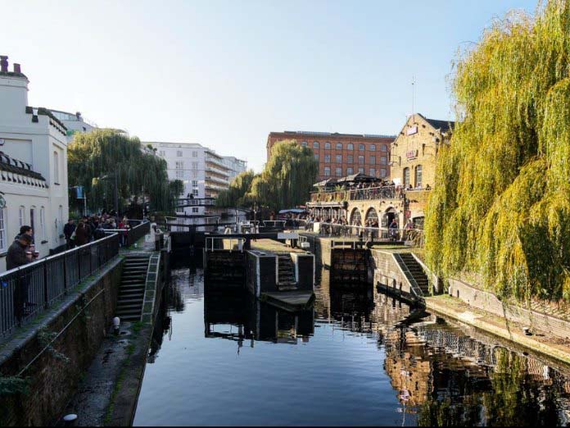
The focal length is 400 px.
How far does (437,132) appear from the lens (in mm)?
28438

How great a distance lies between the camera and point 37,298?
785 centimetres

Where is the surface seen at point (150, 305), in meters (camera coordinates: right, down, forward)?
(-4.65, 3.15, 13.78)

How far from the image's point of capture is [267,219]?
4648cm

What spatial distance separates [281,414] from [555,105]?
915 centimetres

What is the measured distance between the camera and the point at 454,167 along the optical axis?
13025 mm

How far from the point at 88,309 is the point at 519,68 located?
1254 cm

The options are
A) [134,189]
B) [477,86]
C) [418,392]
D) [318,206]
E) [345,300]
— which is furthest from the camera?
[318,206]

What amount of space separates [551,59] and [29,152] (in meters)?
18.2

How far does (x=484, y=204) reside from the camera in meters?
11.4

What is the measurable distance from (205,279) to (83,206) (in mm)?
14639

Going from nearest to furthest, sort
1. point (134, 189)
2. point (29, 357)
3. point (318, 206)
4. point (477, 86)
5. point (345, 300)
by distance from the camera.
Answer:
point (29, 357) → point (477, 86) → point (345, 300) → point (134, 189) → point (318, 206)

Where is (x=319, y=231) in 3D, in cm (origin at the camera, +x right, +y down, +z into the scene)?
(284, 143, 3283)

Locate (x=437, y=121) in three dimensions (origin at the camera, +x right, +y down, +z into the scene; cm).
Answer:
(1221, -737, 3227)

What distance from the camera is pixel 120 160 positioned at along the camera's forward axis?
35.6 metres

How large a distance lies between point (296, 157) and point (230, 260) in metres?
25.8

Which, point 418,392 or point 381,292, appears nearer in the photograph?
point 418,392

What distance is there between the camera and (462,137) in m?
12.5

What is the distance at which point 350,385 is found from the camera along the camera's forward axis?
9.60 m

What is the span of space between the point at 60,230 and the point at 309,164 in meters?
32.4

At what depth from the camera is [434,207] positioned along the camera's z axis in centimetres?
1358

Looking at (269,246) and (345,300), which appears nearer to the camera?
(345,300)

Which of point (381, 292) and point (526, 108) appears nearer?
point (526, 108)
